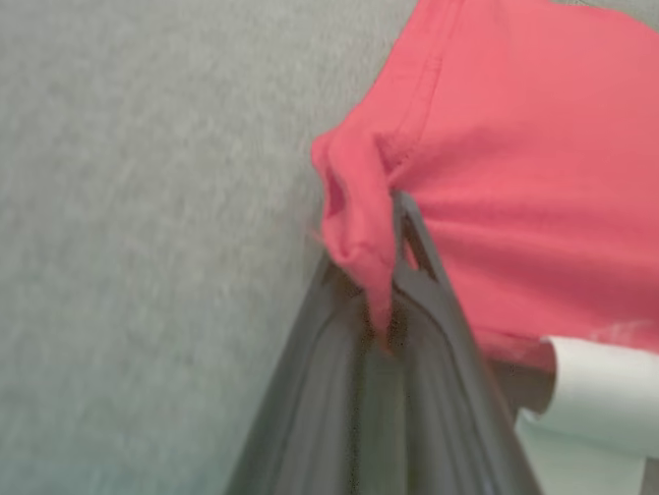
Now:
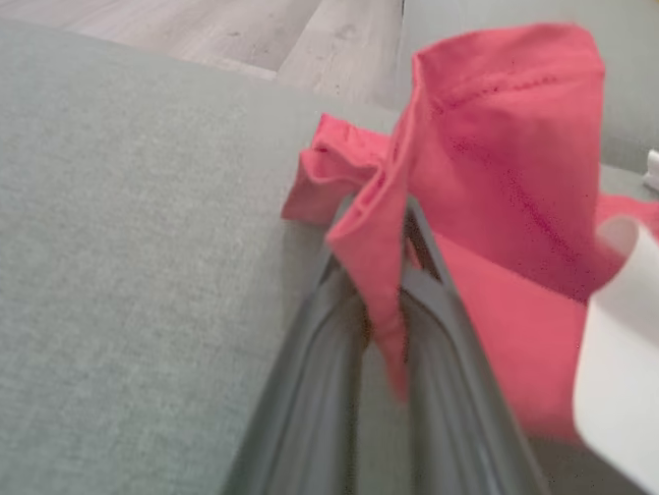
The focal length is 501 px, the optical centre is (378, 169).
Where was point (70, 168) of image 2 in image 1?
out of view
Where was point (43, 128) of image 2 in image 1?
out of view
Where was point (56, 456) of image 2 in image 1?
[155, 206]
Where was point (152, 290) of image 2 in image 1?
[247, 76]
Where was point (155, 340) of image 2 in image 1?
[254, 120]
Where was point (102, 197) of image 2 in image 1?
out of view
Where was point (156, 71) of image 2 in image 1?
out of view
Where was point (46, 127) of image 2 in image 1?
out of view
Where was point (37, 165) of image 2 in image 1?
out of view
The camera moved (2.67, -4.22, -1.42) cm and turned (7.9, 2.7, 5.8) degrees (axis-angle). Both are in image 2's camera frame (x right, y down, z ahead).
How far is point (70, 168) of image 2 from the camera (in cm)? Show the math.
Same point in image 1: out of view, so can't triangulate
Depth: about 20.2 cm
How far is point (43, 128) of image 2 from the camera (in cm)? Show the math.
Same point in image 1: out of view, so can't triangulate
Depth: about 22.1 cm
